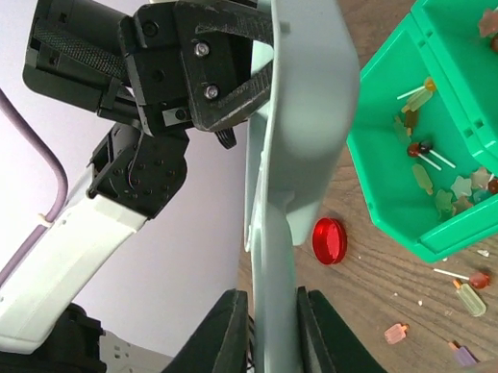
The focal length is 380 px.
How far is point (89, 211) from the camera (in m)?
0.29
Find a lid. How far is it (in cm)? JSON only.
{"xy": [330, 235], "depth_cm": 51.7}
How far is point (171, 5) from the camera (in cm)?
18.2
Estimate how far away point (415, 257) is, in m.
0.39
